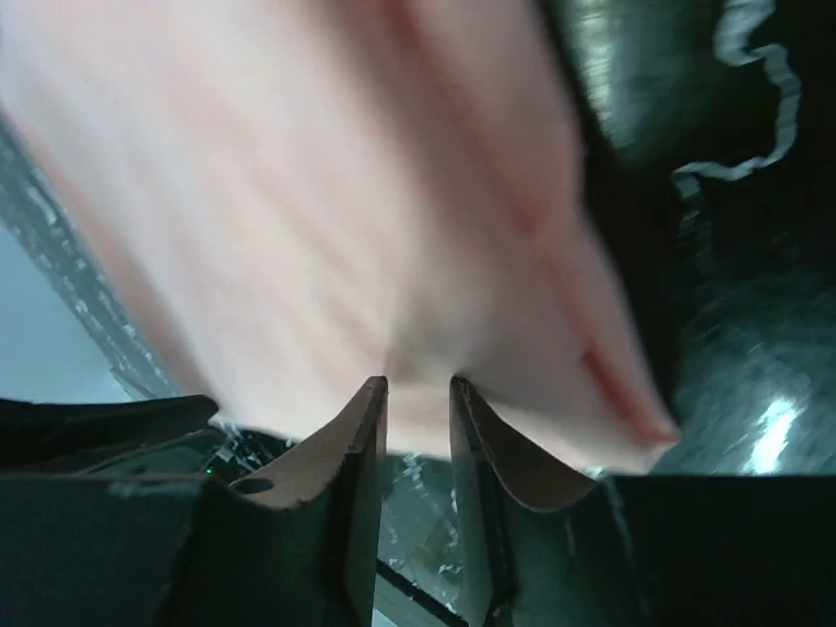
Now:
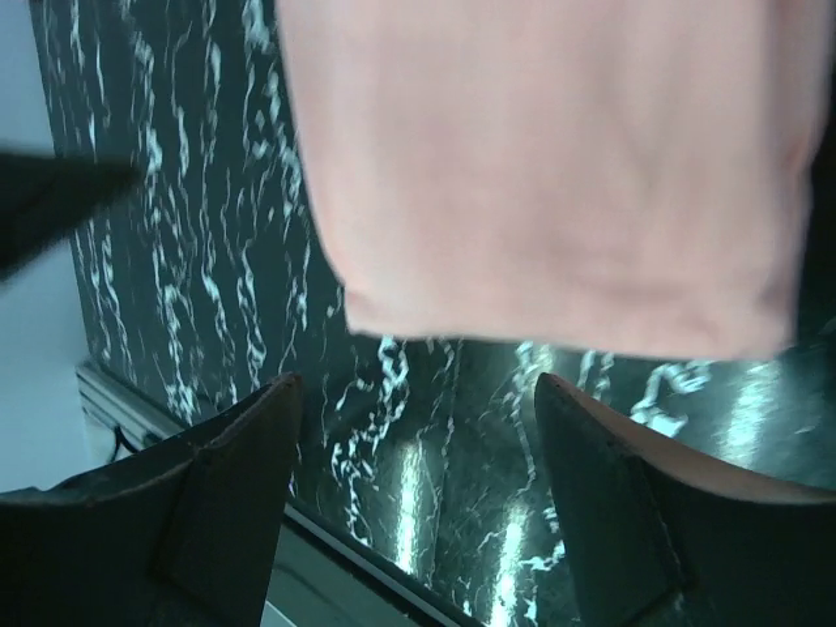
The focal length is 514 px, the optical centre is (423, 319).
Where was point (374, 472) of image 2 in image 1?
hidden
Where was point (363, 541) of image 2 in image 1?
hidden
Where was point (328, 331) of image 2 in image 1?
hidden
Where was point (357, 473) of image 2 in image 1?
hidden
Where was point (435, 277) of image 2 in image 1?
[272, 396]
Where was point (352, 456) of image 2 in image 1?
hidden
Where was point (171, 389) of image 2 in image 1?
hidden
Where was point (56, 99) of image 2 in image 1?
out of view
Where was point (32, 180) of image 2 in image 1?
moved
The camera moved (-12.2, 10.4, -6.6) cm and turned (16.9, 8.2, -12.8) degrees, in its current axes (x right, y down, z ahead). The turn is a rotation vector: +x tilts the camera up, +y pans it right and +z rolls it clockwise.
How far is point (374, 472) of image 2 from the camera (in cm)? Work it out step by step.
Match in image 1: hidden, so can't triangulate
Estimated depth: about 39.5 cm
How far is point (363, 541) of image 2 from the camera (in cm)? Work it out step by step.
Match in image 1: hidden, so can't triangulate
Estimated depth: about 42.7 cm
